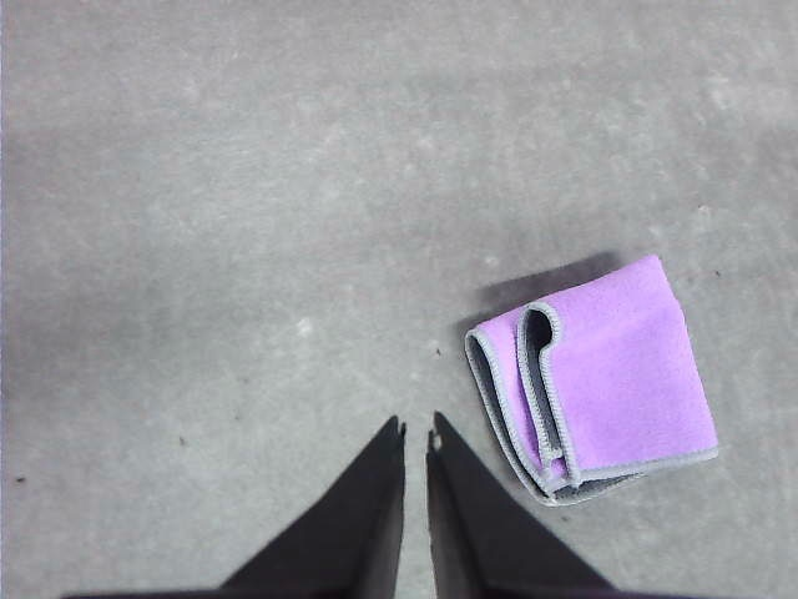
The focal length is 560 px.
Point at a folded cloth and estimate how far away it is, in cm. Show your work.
Location: (600, 374)
Opposite edges: (559, 291), (624, 478)
Span in pixels = √((624 - 559)² + (478 - 291)²) = 198 px
Actual span ≈ 11.9 cm
Depth = focal length × actual span / span in pixels = 560 × 11.9 / 198 = 33.7 cm
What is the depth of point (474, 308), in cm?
35.7
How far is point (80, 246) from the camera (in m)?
0.306
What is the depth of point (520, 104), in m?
0.402
